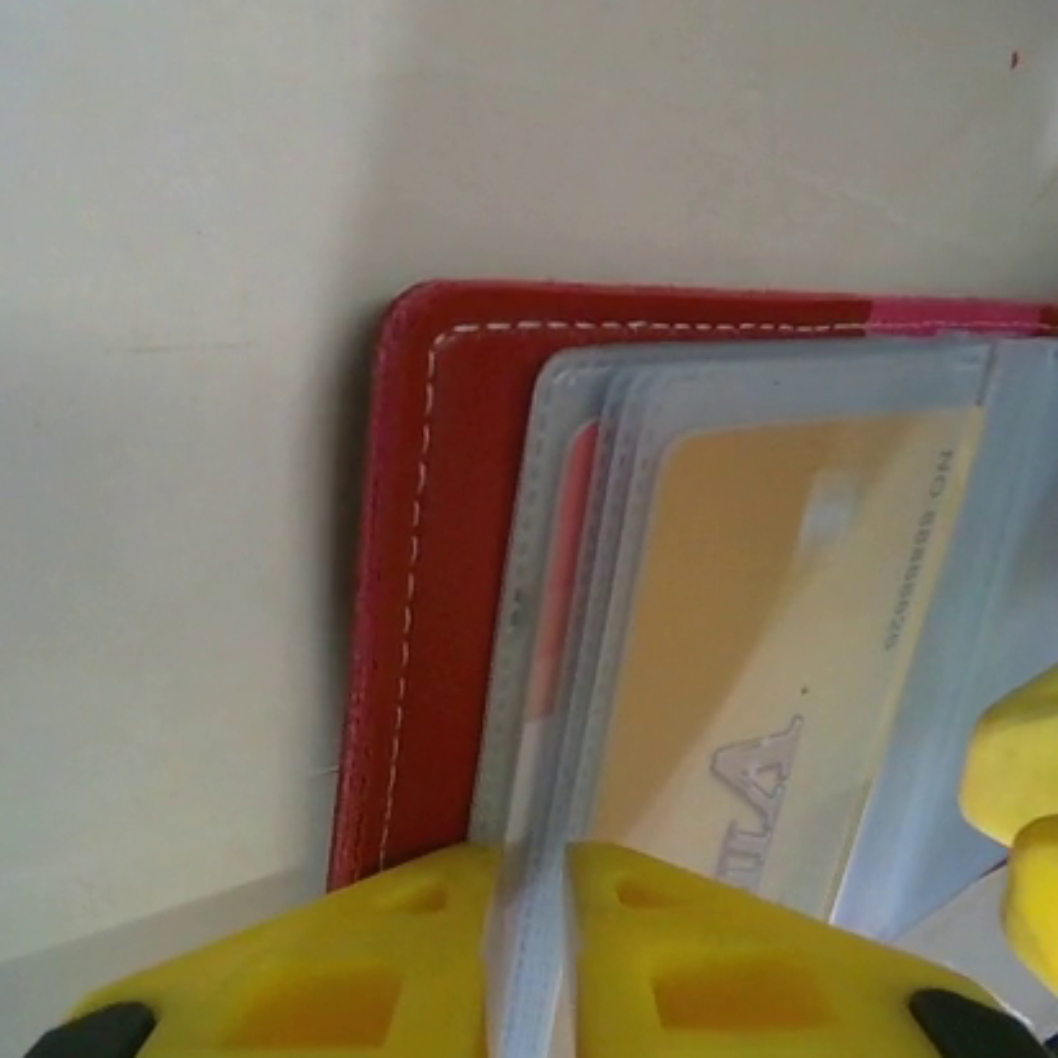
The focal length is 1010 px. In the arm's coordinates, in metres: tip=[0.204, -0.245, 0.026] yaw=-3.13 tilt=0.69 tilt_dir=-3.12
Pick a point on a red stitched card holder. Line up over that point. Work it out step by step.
Red stitched card holder: pixel (466, 350)
Where the gripper would land: (526, 888)
Gap right in the image ≈ -0.002 m
Gap up in the image ≈ 0.052 m
Image right, in the arm's axes = (cos(yaw), sin(yaw)) = (cos(-3.13), sin(-3.13)) = (-1.000, -0.012)
Image up, in the arm's axes = (-sin(yaw), cos(yaw)) = (0.012, -1.000)
Move = gap right × image right + gap up × image up = -0.002 × (-1.000, -0.012) + 0.052 × (0.012, -1.000) = (0.003, -0.052) m
New position = tip + move = (0.204, -0.245) + (0.003, -0.052) = (0.207, -0.297) m
Length of the move = √(0.003² + (-0.052)²) = 0.052 m
Lined up before the move (within 0.02 m)? 0.052 ≥ 0.02, so no
